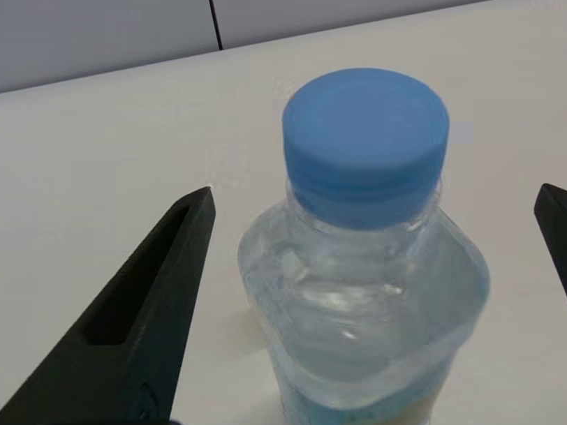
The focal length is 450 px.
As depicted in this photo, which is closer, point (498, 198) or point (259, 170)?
point (498, 198)

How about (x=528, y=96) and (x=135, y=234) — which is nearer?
(x=135, y=234)

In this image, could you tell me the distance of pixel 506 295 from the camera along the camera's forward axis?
24.4 cm

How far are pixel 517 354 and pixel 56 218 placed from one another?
0.982 feet

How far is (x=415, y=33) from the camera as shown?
46.5 cm

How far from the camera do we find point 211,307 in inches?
10.30

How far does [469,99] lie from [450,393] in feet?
0.864

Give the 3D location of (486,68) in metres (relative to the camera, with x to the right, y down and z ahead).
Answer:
(0.193, -0.137, 0.408)

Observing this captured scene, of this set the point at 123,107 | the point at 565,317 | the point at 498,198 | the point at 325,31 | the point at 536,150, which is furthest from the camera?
the point at 325,31

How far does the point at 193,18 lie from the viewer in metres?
0.442

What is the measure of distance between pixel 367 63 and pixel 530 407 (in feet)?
1.088

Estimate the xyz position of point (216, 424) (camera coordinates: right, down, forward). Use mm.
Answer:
(-31, 101, 217)

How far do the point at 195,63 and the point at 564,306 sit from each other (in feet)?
1.250

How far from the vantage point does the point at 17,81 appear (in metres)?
0.442

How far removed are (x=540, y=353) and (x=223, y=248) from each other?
193mm

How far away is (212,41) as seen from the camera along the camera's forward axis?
0.462 meters

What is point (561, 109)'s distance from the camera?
0.356m

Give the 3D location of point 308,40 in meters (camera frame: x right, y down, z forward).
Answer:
(0.027, -0.177, 0.468)

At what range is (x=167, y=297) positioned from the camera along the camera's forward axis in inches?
3.51

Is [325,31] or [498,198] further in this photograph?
[325,31]

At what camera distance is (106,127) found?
391 millimetres

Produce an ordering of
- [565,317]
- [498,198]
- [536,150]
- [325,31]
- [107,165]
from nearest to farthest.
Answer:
[565,317] < [498,198] < [536,150] < [107,165] < [325,31]

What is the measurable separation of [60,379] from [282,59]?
415 millimetres
